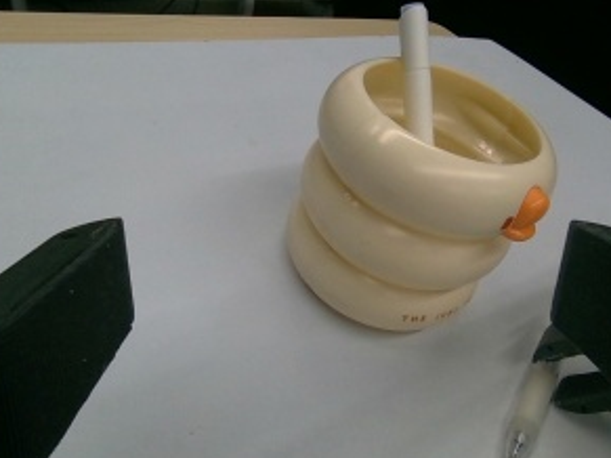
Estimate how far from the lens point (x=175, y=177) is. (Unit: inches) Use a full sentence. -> The estimated depth of point (x=175, y=177) from the camera is 10.4 in.
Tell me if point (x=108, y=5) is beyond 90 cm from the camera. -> yes
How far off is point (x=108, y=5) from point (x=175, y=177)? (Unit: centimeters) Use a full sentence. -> Point (x=108, y=5) lies at a distance from point (x=175, y=177) of about 182.2 cm.
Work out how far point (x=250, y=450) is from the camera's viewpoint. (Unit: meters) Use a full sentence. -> Seen from the camera, point (x=250, y=450) lies at a depth of 0.168 m.
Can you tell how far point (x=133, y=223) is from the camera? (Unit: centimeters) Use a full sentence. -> Relative to the camera, point (x=133, y=223) sits at a depth of 23.2 cm.
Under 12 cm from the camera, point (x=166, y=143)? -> no
